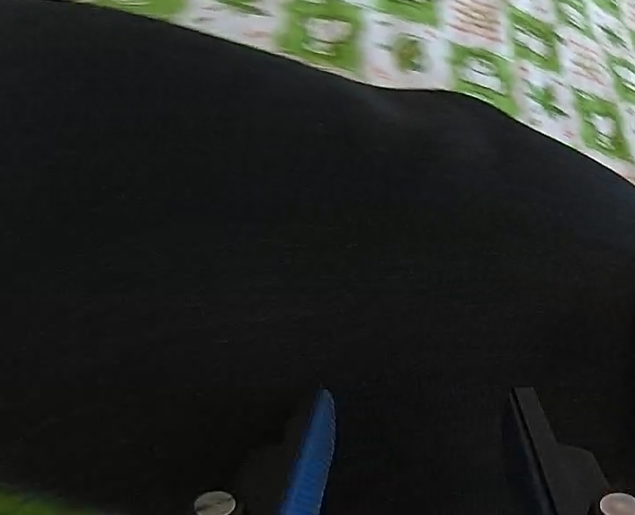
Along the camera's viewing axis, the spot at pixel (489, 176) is 0.174 m out.
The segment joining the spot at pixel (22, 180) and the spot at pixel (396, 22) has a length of 0.180 m.
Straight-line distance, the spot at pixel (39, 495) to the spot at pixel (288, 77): 0.139 m.
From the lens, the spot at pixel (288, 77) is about 0.168 m away.
